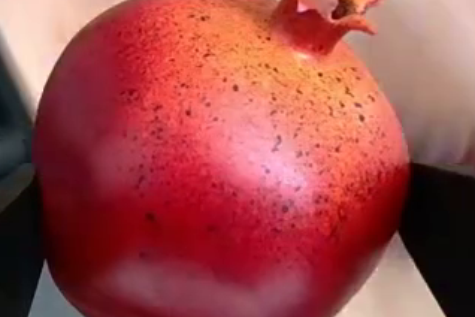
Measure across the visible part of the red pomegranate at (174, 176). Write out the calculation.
Real size: about 6.9 cm
Endpoints: (43, 200), (403, 135)
Size in the image = sqrt((403 - 43)^2 + (200 - 135)^2) = 366 px
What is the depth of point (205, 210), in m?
0.078
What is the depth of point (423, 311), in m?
0.236
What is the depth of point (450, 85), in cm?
21.9
